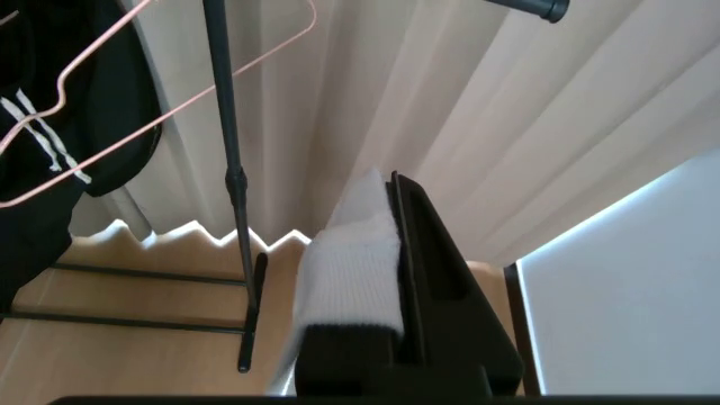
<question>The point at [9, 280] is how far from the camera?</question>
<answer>59.6 cm</answer>
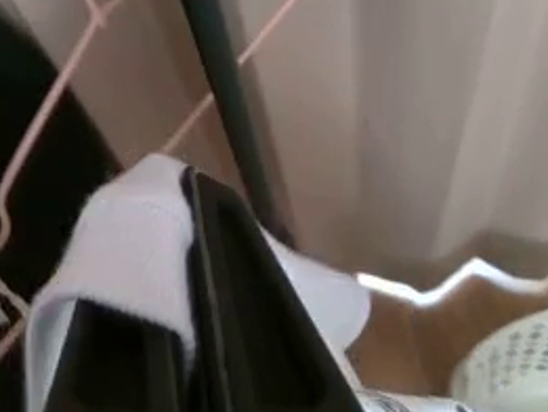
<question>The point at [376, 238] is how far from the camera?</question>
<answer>123.0 cm</answer>
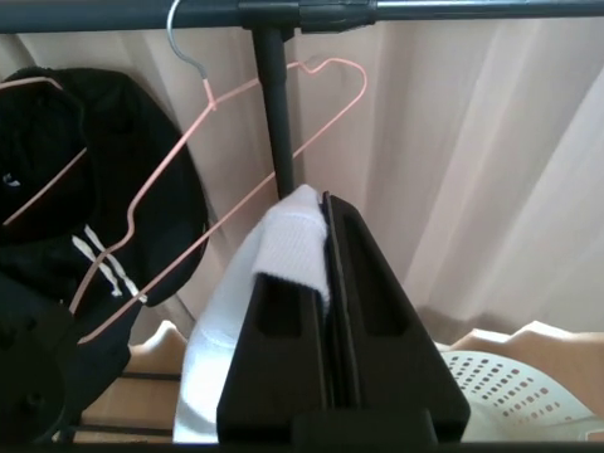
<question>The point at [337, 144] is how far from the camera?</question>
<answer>70.7 cm</answer>
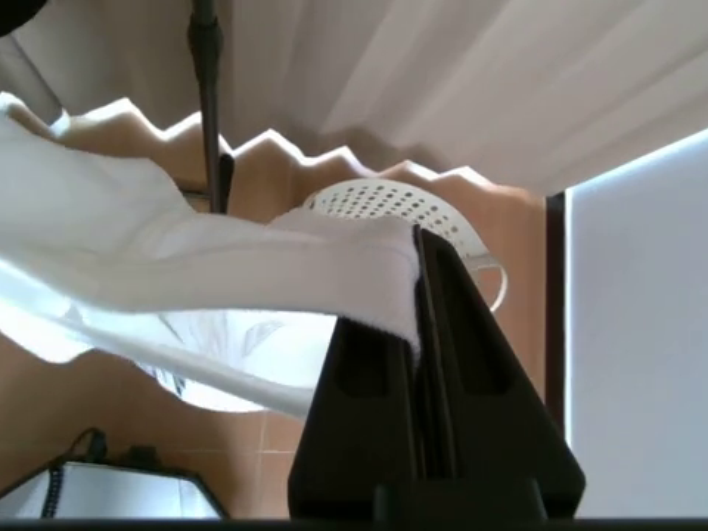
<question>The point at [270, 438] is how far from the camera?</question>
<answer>120.9 cm</answer>
